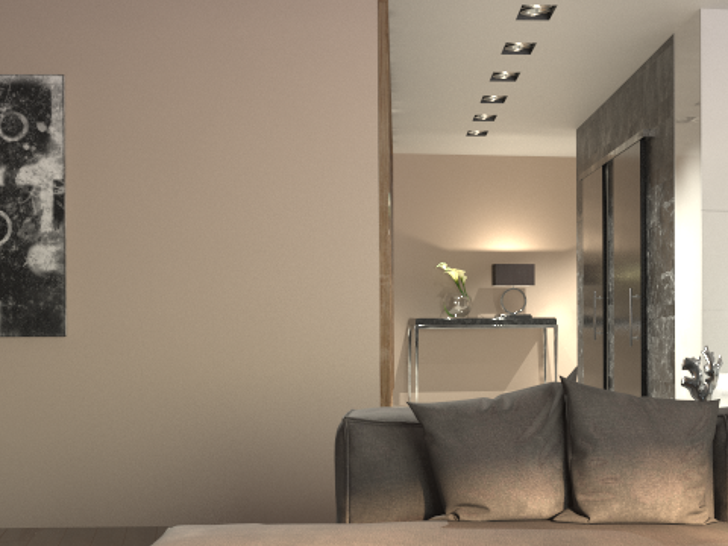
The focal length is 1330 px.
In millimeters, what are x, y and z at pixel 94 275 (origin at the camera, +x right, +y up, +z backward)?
(-1199, -13, -6090)

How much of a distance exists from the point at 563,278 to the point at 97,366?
26.5 ft

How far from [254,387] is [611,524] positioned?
2.91 meters

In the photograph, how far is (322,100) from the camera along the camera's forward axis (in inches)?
239

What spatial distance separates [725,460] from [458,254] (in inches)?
381

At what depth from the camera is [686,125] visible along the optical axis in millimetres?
7061

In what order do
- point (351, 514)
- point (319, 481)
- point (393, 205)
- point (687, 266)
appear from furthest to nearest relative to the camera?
point (393, 205), point (687, 266), point (319, 481), point (351, 514)

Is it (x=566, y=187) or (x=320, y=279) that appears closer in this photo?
(x=320, y=279)

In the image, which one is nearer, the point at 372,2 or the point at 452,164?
the point at 372,2

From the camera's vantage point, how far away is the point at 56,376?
6.08 m

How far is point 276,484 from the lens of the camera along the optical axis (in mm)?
6037

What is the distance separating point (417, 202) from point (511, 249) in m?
1.07

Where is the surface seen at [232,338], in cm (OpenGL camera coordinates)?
(-59, -30, -606)

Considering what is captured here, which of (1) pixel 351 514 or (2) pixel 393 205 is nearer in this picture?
(1) pixel 351 514

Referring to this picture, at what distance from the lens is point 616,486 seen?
3370mm

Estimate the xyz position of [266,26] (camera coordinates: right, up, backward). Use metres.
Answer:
(-0.43, 1.11, -6.09)

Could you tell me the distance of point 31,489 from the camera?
6.07 metres

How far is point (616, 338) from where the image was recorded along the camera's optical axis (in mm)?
9074

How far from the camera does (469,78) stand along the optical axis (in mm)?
8886

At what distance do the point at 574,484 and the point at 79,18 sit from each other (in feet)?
12.0

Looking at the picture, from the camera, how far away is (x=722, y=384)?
6.71m

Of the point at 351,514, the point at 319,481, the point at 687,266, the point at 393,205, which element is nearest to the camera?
the point at 351,514

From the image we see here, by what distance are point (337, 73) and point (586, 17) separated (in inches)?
64.5
